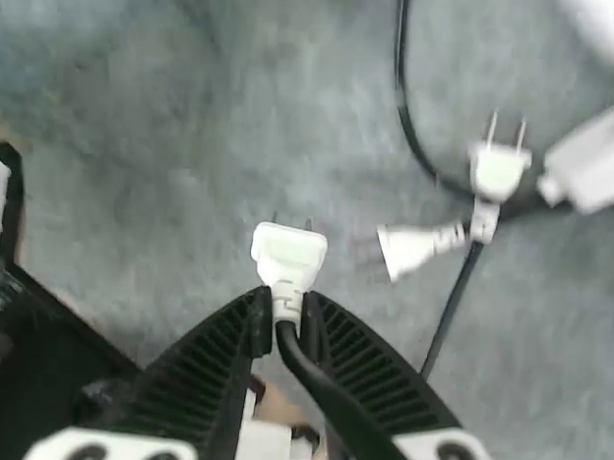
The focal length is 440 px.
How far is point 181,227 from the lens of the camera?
21.5 cm

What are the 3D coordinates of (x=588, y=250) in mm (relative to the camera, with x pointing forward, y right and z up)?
(214, 138, -10)

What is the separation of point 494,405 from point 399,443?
22.1cm

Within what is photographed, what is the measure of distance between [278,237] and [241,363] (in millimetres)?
60

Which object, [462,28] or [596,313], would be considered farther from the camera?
[596,313]

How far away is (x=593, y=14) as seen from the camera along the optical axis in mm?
154

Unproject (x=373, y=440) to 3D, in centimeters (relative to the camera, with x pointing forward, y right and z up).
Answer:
(7.6, 1.1, -3.6)

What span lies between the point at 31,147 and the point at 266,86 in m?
0.11

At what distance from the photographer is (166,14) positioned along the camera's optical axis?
0.18m

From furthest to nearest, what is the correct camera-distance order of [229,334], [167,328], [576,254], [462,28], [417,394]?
[167,328]
[576,254]
[462,28]
[229,334]
[417,394]

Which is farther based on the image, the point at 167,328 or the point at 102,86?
the point at 167,328

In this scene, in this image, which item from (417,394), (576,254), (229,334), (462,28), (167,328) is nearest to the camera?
(417,394)

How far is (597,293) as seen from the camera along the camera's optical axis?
224 millimetres

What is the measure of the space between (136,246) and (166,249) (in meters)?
0.01

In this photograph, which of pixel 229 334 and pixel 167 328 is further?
pixel 167 328

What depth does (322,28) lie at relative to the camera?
176 millimetres

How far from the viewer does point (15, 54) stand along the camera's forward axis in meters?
0.18

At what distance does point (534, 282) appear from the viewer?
22.3 cm

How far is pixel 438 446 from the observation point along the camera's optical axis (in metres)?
0.07

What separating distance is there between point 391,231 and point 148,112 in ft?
0.40

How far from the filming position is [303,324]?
0.12 meters

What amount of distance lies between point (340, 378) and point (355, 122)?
0.411 feet

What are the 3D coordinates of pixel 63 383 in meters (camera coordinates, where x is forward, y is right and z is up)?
(0.236, -0.128, -0.081)
